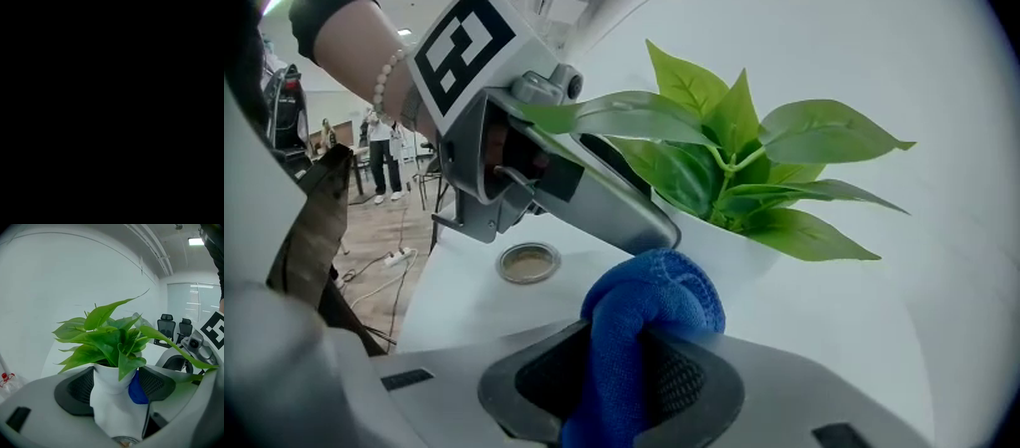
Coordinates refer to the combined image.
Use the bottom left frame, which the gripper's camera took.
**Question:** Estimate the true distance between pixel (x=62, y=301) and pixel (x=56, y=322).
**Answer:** Somewhere around 216 millimetres.

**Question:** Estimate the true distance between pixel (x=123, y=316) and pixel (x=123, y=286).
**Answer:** Somewhere around 490 millimetres.

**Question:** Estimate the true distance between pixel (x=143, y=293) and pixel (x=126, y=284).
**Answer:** Somewhere around 495 millimetres.

